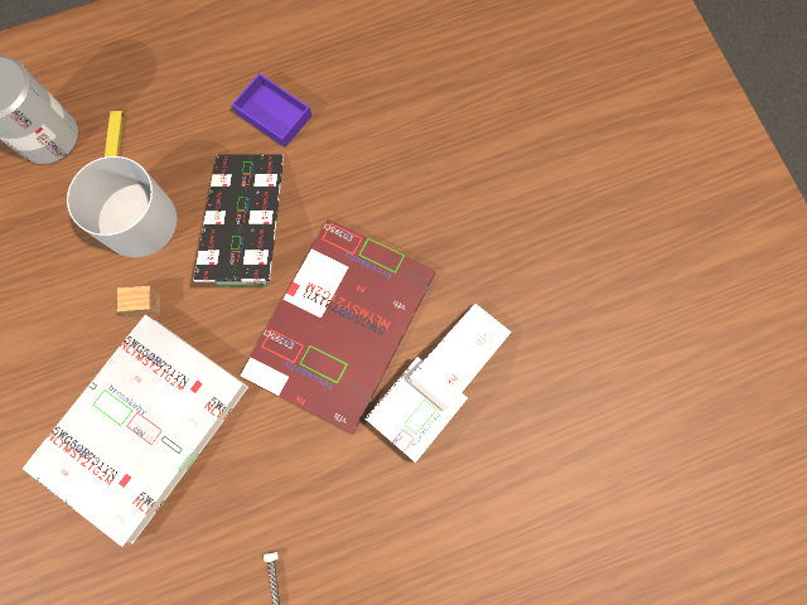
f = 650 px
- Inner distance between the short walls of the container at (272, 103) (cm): 7.2 centimeters
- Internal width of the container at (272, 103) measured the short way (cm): 4.7 centimeters
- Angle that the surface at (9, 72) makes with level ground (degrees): 0°
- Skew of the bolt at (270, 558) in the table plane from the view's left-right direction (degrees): 80°
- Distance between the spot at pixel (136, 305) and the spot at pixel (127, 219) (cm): 11.1 centimeters
